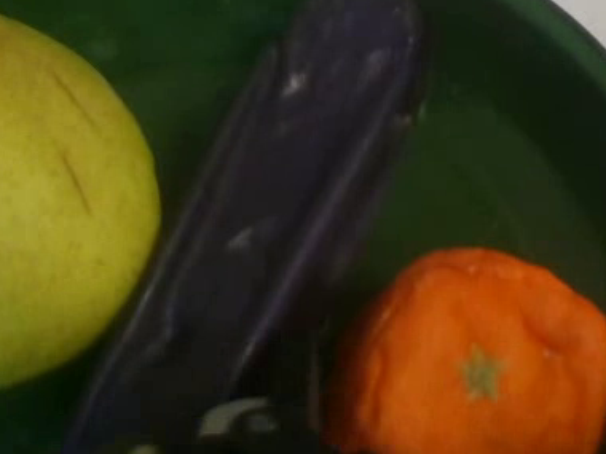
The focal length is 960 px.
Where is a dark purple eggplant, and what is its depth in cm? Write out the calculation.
Pixel: (281, 204)
Edge pixels: (164, 250), (293, 316)
Apparent size = √((293 − 164)² + (316 − 250)²) = 145 px
Physical size ≈ 3.1 cm
Distance from the camera = focal length × physical size ÷ apparent size = 960 × 3.1 ÷ 145 = 20.5 cm
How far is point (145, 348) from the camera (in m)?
0.190
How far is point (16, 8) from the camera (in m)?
0.231
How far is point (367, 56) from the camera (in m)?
0.227
